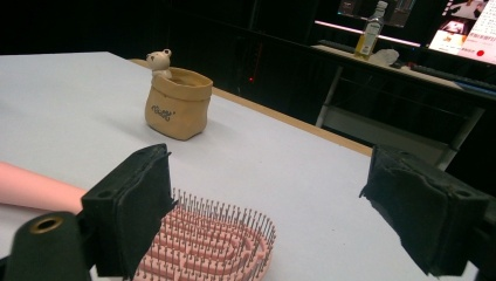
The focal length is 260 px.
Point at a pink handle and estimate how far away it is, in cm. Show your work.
Pixel: (32, 190)
Endpoints: (37, 207), (43, 175)
Size in the image = √((43 - 37)² + (207 - 175)²) = 33 px
Actual size ≈ 2.4 cm
Distance from the camera = focal length · actual size / size in the image = 260 · 2.4 / 33 = 18.9 cm
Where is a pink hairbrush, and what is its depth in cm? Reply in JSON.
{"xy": [212, 244], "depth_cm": 19.7}
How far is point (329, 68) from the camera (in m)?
1.594
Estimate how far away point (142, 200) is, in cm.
7.4
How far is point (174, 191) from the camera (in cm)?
25.2
